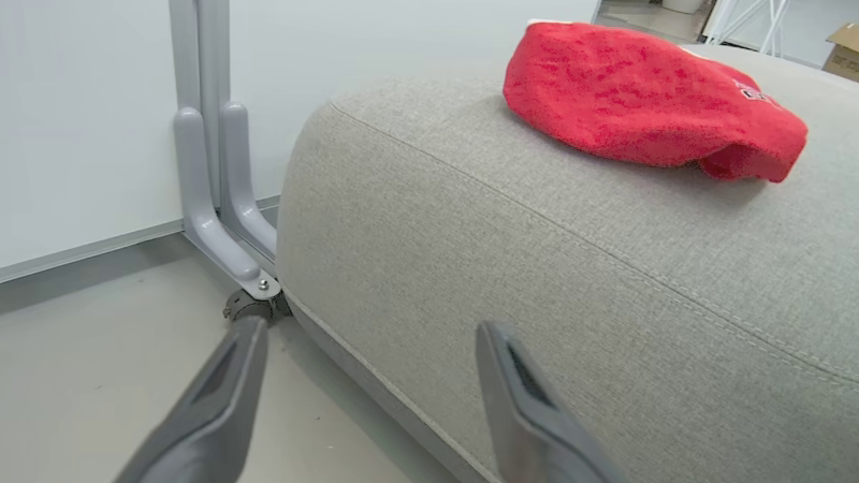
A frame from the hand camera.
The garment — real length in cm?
approx. 20.9 cm

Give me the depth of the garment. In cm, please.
approx. 37.3 cm

